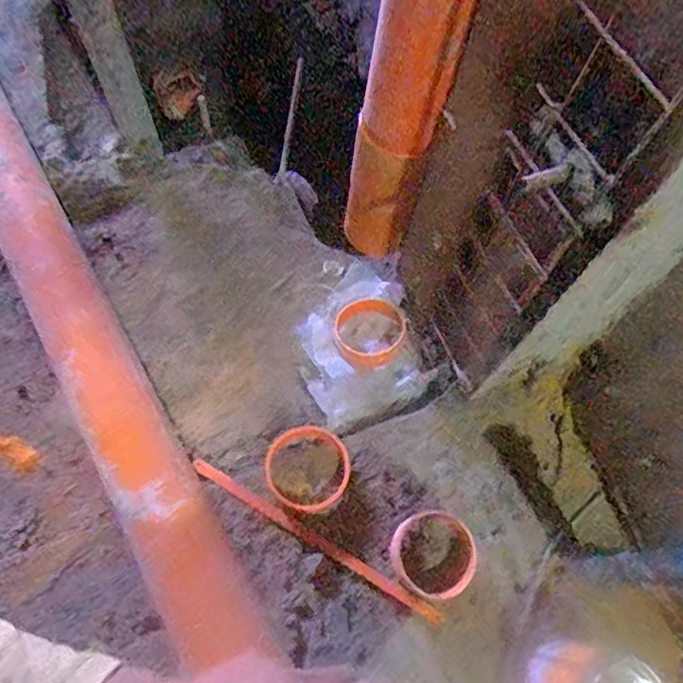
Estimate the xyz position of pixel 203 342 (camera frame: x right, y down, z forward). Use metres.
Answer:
(-0.173, 0.001, 0.710)

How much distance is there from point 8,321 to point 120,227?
0.18 m

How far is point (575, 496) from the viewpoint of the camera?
0.63 metres

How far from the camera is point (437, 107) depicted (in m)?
0.49

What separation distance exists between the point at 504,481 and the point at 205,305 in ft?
1.39

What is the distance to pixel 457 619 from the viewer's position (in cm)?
57.3

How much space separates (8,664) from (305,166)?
0.75 meters

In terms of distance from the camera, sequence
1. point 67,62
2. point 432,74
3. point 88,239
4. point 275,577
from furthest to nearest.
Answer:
1. point 67,62
2. point 88,239
3. point 275,577
4. point 432,74

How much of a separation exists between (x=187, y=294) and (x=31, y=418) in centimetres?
23.1

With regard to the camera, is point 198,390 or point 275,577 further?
point 198,390

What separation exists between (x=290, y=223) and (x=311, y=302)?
142 millimetres

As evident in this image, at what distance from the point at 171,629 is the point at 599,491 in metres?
0.47

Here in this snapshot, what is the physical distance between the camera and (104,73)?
26.76 inches

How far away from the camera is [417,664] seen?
0.56 meters

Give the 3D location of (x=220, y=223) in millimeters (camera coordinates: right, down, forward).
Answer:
(-172, -167, 801)

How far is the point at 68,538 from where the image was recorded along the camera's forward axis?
0.59 m

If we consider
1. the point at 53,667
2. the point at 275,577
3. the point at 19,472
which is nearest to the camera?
the point at 53,667

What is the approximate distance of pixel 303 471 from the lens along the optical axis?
616 mm

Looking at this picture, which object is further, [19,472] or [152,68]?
[152,68]

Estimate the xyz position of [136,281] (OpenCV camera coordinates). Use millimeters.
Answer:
(-264, -77, 729)

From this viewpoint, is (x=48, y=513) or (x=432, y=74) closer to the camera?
(x=432, y=74)

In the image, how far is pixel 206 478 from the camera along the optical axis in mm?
610

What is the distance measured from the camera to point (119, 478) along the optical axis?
528mm
